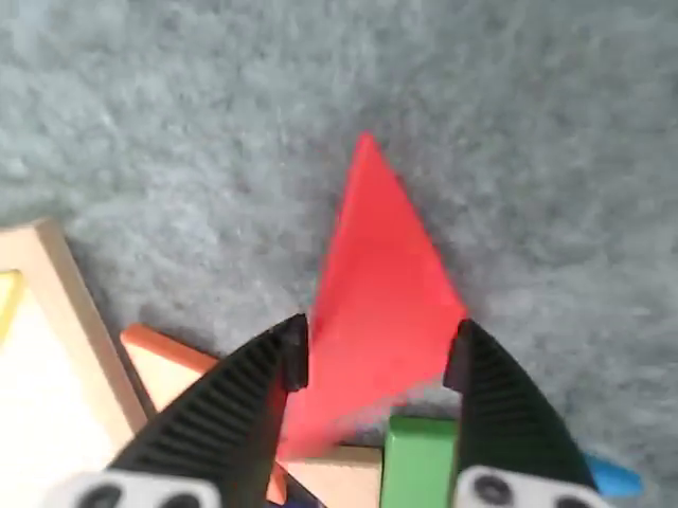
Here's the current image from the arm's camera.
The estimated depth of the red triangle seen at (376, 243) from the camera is 127 mm.
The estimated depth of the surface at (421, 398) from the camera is 150 mm.
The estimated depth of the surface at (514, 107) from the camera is 117 mm.
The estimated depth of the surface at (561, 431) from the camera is 89 mm.
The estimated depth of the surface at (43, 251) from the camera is 128 mm.
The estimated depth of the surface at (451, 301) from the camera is 133 mm.
